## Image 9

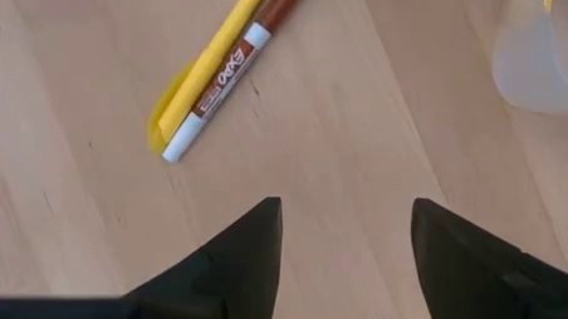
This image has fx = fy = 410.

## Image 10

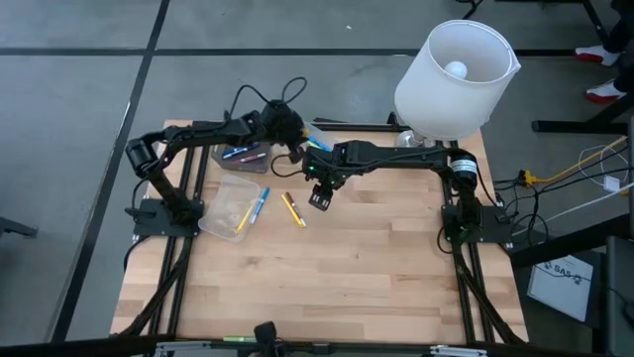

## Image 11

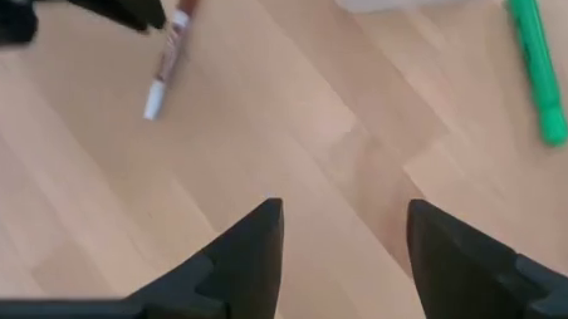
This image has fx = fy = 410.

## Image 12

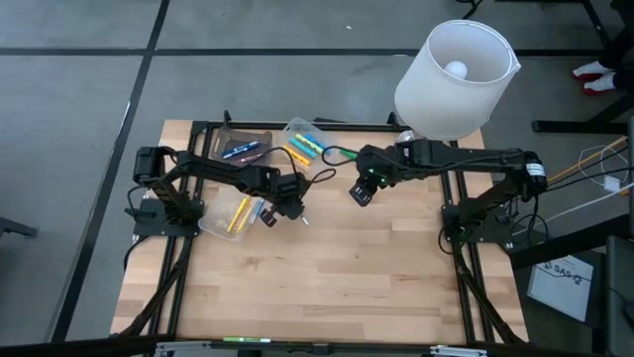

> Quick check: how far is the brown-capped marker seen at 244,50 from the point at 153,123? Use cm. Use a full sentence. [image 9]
The estimated distance from the point at 153,123 to the brown-capped marker seen at 244,50 is 7 cm.
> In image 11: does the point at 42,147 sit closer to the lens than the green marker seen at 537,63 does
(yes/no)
no
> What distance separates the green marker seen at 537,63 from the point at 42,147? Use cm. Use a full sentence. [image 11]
The green marker seen at 537,63 and the point at 42,147 sit about 39 cm from each other.
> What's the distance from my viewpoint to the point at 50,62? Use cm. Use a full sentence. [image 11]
Looking through the camera, the point at 50,62 is about 36 cm away.
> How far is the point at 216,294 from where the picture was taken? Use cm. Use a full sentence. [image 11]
From the lens, the point at 216,294 is about 6 cm away.
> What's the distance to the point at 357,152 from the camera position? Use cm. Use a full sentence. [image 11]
The distance between the camera and the point at 357,152 comes out to 31 cm.
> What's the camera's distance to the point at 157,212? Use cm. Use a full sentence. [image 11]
The distance from the camera to the point at 157,212 is 33 cm.
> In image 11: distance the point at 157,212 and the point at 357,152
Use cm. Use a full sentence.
In the real scene, the point at 157,212 and the point at 357,152 are separated by 16 cm, point to point.
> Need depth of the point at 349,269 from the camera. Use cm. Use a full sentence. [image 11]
The depth of the point at 349,269 is 30 cm.
